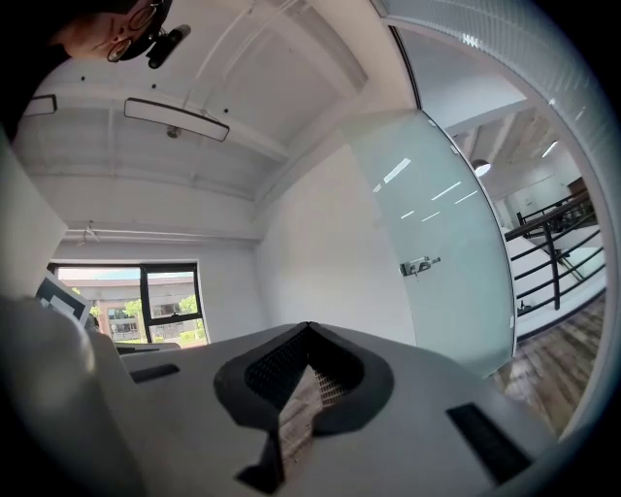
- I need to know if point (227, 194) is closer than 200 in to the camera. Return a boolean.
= true
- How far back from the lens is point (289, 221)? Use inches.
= 81.3
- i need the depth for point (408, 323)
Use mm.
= 1071
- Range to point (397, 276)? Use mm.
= 1156
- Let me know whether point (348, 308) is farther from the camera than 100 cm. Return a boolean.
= true
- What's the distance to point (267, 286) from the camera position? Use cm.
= 246.5
